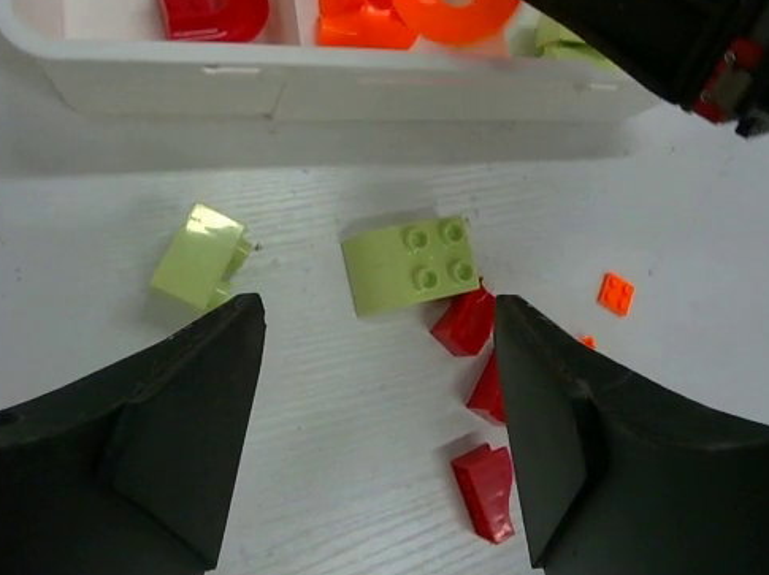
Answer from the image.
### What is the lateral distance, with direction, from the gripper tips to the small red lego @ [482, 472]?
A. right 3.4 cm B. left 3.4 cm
A

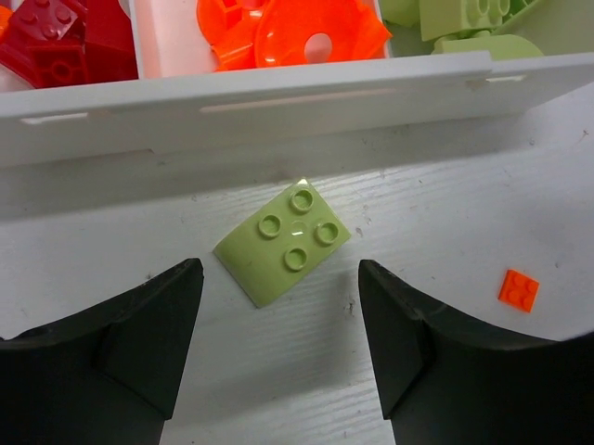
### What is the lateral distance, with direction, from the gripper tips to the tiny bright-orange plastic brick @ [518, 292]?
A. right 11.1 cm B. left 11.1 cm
A

